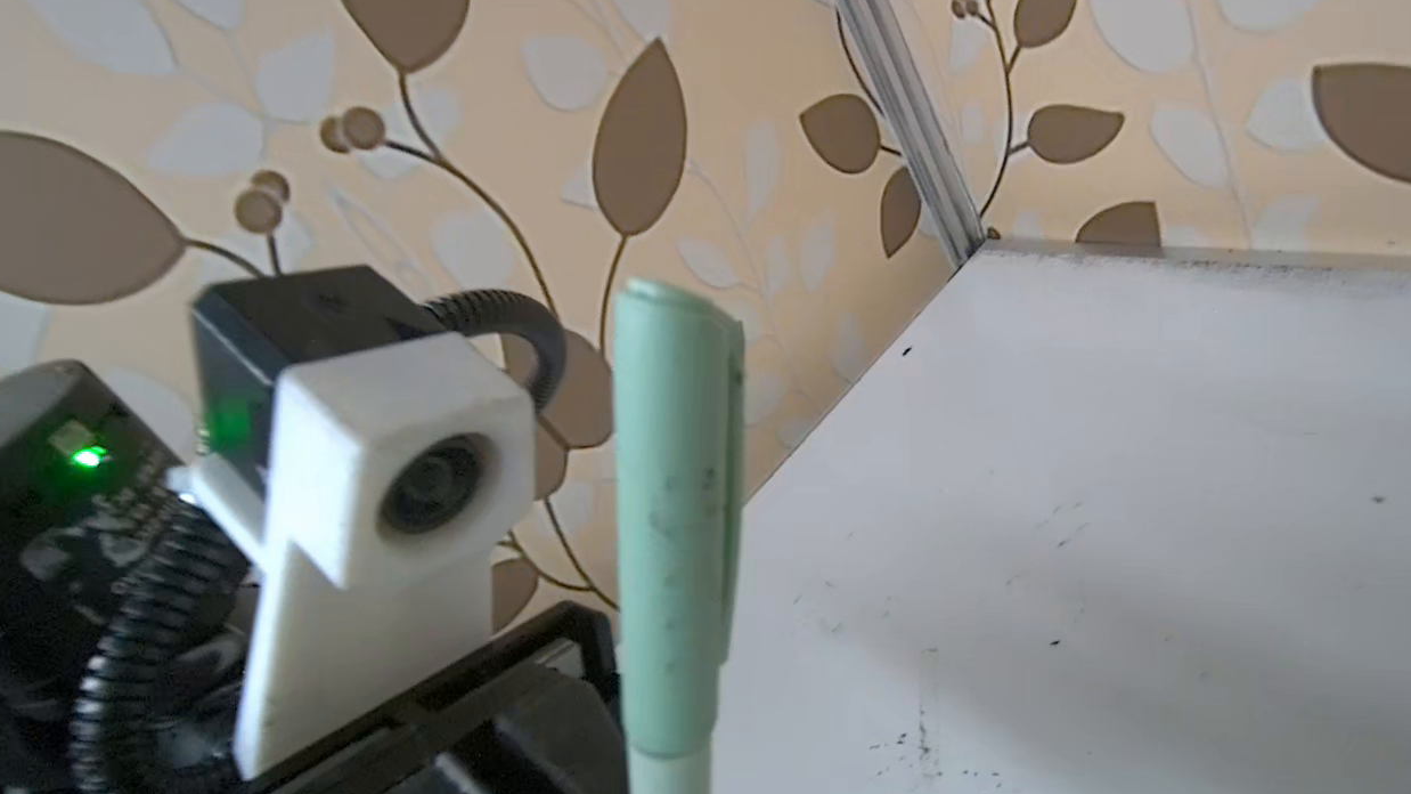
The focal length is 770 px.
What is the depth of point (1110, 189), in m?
0.695
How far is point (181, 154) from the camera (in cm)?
51.1
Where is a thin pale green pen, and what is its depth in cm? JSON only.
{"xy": [675, 339], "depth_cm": 8.1}
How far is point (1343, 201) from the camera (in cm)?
55.2
